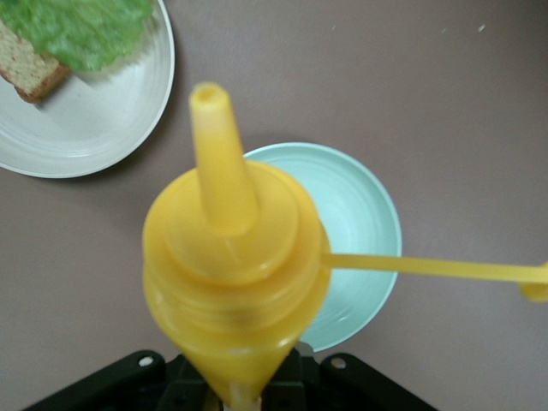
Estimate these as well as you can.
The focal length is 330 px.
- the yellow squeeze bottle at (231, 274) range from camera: 9.0 centimeters.
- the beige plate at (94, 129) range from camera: 28.7 centimeters.
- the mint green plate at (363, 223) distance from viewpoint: 31.9 centimeters.
